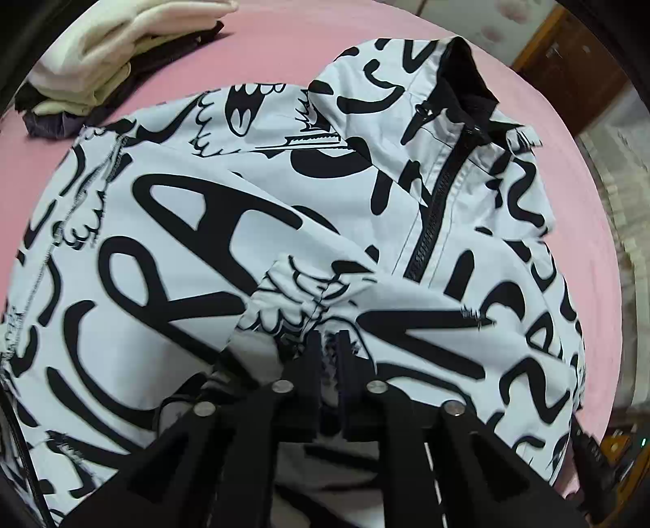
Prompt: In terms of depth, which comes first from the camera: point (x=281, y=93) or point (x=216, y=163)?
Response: point (x=216, y=163)

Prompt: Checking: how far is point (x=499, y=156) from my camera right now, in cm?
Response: 16.0

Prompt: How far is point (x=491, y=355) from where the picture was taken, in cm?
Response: 14.6

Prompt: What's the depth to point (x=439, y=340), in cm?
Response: 14.2

